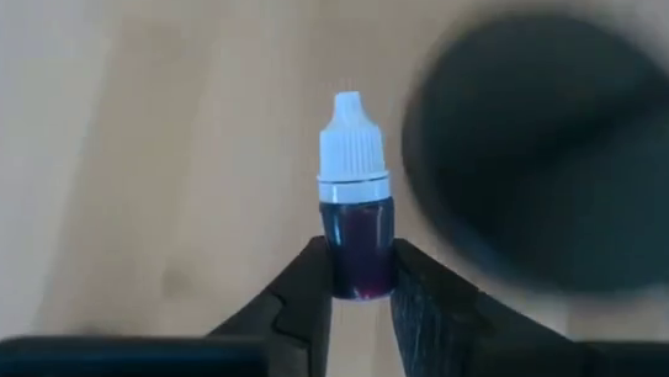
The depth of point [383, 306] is 0.180 meters.
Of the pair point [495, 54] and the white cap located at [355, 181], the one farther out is point [495, 54].
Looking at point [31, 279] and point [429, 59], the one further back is point [429, 59].
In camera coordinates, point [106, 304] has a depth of 0.161 meters.
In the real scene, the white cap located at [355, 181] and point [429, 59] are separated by 0.153 meters, point to point.
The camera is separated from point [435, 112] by 0.182 meters.
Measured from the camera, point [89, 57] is 0.190 meters away.
